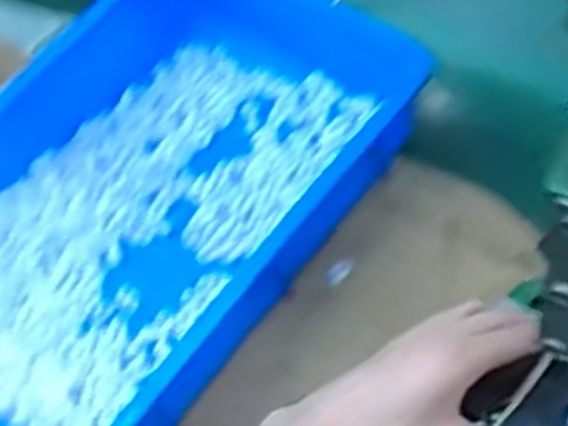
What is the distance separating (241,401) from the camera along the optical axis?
67.6 centimetres

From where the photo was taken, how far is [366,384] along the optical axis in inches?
19.89

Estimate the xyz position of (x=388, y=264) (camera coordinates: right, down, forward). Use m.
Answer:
(0.079, 0.039, 0.681)

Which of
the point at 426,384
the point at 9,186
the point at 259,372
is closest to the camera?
the point at 426,384

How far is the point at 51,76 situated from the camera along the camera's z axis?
765mm

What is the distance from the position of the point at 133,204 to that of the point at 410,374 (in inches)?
13.47

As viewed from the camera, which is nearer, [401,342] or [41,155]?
[401,342]

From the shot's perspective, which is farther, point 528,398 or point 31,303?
point 31,303

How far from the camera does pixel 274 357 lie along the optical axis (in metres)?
0.686

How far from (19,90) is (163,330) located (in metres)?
0.224

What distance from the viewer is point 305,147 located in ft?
2.490

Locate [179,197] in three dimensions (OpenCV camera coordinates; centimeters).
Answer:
(-8.5, -1.3, 76.1)

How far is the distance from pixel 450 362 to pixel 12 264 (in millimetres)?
399

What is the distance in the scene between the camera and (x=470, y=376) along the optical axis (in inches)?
19.48

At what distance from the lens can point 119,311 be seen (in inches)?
28.11

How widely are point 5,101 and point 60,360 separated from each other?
209 mm

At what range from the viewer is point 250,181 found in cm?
75.2

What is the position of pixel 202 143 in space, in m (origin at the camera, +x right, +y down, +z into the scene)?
(-0.068, -0.059, 0.786)

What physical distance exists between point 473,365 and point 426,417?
39 mm

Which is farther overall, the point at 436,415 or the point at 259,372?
the point at 259,372

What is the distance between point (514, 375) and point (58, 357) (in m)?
0.350

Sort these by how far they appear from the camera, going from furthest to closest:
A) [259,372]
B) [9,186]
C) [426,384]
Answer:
[9,186]
[259,372]
[426,384]

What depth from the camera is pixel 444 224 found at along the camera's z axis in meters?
0.688
